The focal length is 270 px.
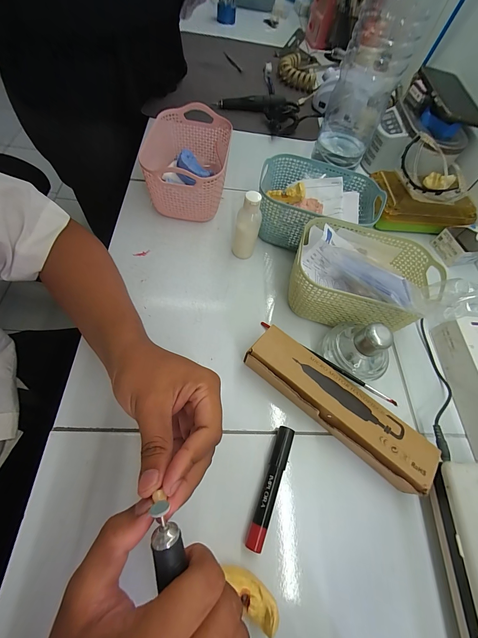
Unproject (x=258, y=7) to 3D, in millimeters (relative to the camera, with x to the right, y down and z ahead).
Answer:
(70, -1105, 958)

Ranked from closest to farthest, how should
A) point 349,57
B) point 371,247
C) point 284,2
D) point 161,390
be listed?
point 161,390, point 371,247, point 349,57, point 284,2

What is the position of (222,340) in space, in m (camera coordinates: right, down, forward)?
(-0.021, 0.027, 0.348)

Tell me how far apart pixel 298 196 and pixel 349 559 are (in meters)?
0.436

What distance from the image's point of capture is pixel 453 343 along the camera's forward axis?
0.349 metres

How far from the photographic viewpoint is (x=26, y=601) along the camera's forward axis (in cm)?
21.7

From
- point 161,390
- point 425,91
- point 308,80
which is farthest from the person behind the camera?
point 308,80

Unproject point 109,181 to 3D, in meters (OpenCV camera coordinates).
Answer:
(-0.330, -0.351, 0.687)

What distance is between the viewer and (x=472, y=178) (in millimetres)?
473

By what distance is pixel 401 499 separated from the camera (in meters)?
0.275

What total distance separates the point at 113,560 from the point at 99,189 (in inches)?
30.96

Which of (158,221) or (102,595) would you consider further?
(158,221)

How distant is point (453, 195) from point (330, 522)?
0.454 metres

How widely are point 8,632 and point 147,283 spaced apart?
1.109ft

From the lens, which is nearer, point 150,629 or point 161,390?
point 150,629

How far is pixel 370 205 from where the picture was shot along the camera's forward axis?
42.9 centimetres

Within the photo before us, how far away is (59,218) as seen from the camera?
0.322m

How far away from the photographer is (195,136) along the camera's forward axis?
0.475 meters

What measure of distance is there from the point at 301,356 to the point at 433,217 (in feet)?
1.200

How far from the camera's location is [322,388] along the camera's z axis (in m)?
0.290

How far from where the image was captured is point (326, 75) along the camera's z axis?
633mm

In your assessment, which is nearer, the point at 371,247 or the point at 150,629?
the point at 150,629

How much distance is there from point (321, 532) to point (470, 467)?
0.153m
